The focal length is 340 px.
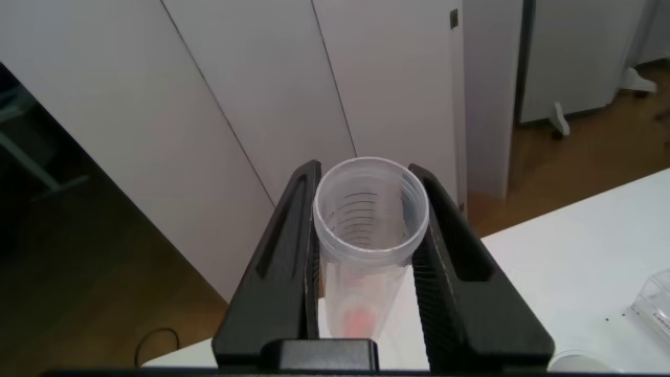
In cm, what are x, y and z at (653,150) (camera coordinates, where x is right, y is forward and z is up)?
(139.9, 144.7, 15.9)

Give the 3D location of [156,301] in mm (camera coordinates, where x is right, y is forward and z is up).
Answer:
(-873, 1699, -575)

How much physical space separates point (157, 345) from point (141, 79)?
46.90 inches

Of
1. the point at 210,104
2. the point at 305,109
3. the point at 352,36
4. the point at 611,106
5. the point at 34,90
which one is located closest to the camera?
the point at 34,90

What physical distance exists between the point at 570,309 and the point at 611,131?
61.30 inches

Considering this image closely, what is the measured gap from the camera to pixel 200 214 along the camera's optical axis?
3.935ft

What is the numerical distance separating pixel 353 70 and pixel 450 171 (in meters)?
0.480

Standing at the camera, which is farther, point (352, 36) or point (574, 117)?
point (574, 117)

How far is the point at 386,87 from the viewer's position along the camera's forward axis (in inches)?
42.25

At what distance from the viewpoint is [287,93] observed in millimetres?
1152

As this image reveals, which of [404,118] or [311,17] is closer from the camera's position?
[311,17]

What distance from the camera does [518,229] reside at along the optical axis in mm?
568

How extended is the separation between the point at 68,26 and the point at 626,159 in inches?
79.74

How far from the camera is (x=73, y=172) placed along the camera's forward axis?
300.2 cm

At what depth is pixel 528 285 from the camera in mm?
501

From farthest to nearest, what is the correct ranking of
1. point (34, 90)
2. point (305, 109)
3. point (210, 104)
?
point (305, 109), point (210, 104), point (34, 90)

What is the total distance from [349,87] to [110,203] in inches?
86.52

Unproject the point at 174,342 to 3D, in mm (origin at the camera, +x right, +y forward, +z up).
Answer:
(-688, 1493, -691)

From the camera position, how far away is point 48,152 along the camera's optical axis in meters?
2.876

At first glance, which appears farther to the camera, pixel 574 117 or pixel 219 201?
pixel 574 117

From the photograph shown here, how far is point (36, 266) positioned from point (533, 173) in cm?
298.3

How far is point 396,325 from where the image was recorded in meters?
0.514

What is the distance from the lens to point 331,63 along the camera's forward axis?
43.98 inches
